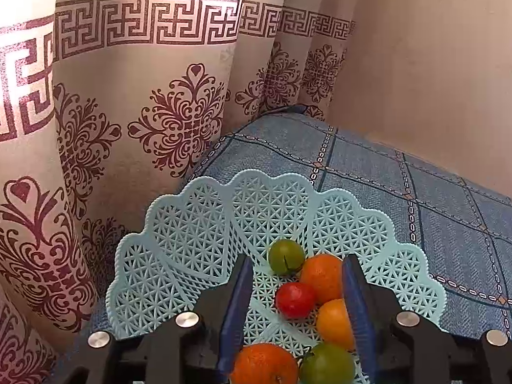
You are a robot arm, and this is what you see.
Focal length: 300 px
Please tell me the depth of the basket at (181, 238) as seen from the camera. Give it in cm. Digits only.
20.5
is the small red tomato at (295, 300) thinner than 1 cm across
no
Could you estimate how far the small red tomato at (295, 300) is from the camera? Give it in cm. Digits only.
19.3
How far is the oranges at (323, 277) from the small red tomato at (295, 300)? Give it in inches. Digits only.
1.1
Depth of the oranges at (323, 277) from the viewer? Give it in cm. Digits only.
20.9
